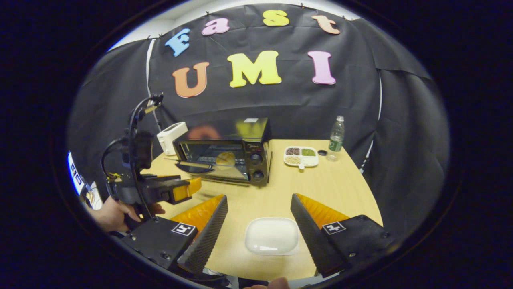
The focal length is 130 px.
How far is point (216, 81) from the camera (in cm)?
76.0
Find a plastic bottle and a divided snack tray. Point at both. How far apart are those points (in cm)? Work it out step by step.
Plastic bottle: pixel (339, 129), depth ≈ 44.6 cm
Divided snack tray: pixel (294, 157), depth ≈ 53.2 cm
Gap across the image ≈ 22.2 cm
Depth gap = 53.2 − 44.6 = 8.6 cm
Total distance = √(gap across the image² + depth gap²) = √(22.2² + 8.6²) = 23.8 cm
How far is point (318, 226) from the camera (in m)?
0.072
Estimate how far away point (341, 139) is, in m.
0.453
